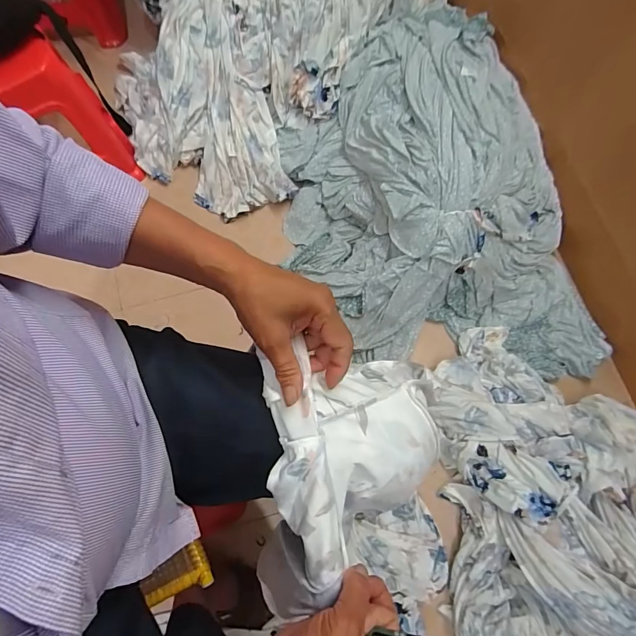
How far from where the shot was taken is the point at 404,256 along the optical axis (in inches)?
31.57

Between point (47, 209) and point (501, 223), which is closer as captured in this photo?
point (47, 209)

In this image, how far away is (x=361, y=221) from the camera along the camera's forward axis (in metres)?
0.922

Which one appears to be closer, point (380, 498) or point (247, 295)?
point (247, 295)

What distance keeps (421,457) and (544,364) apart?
2.190 feet

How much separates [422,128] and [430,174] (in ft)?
0.429

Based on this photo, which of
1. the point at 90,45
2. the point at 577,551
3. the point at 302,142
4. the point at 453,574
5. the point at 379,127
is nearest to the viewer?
the point at 577,551

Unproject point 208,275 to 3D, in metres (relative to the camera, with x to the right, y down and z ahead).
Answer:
(-0.092, -0.035, 0.328)

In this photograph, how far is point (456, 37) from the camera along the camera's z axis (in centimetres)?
90.8

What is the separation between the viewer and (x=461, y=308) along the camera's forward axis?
899mm

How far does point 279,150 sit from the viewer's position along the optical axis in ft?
3.175

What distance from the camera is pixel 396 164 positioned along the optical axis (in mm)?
817

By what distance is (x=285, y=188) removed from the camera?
3.139 feet

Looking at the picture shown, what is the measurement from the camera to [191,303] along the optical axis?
36.37 inches

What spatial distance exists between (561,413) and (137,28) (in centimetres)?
145.1

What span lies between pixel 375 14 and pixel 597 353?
3.005 feet

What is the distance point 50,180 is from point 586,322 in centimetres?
101.5

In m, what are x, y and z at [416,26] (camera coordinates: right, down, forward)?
(0.221, -0.656, 0.934)

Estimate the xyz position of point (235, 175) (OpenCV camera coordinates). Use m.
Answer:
(-0.205, -0.349, 0.980)

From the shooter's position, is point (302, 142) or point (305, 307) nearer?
point (305, 307)

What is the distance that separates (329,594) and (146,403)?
23.7 cm

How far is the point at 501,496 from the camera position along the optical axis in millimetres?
719

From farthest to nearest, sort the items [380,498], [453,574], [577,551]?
[453,574] → [577,551] → [380,498]
